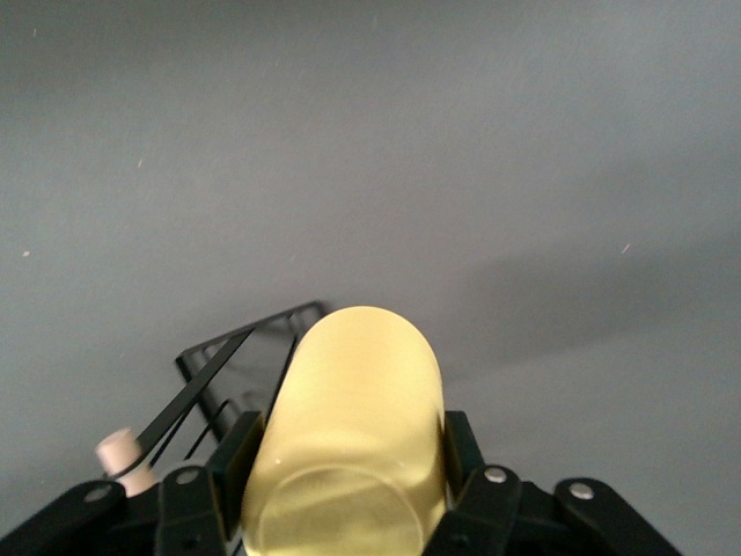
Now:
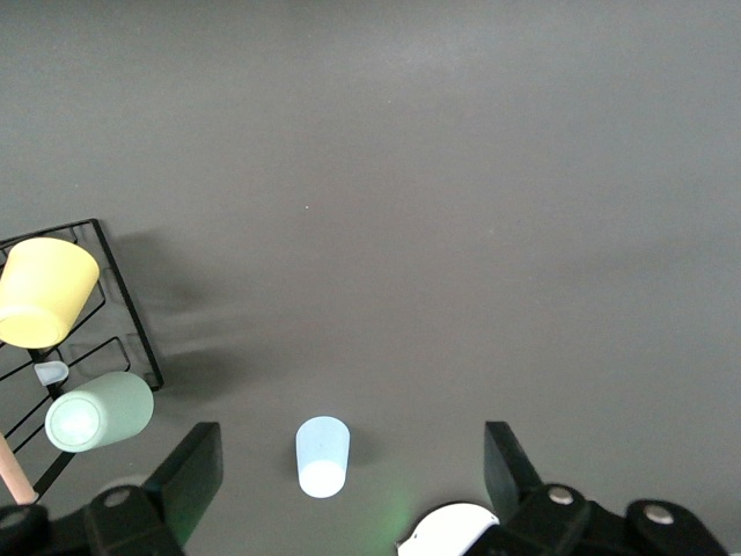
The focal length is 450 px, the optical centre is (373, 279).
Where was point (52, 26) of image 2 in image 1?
[261, 41]
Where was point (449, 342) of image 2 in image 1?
out of view
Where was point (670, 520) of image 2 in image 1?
on the gripper
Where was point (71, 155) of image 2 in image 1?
[284, 217]
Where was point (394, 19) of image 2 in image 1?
out of view
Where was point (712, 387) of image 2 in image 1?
out of view
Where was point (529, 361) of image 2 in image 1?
out of view
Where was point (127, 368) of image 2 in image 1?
hidden
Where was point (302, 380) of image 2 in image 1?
hidden
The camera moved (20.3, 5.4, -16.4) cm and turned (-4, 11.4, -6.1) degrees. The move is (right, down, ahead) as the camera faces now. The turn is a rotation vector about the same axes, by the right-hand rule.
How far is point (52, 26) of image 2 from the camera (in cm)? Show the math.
In image 1: (261, 41)
Lens distortion: small
With the camera's turn undone = (261, 41) rotated by (4, -11.4, 6.1) degrees = (184, -37)
Parallax in x = 184 - 52 = 132 px
Pixels from centre = 184 - 373 = -189 px
Depth = (focal length * move right - pixels from centre * move ahead) / parallax = (450 * 20.3 - (-189) * (-16.4)) / 132 = (9135 - 3099.6) / 132 = 6035.4 / 132 = 45.7 cm
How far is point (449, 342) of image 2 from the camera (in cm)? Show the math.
In image 1: out of view, so can't triangulate
Estimated depth: about 61.3 cm
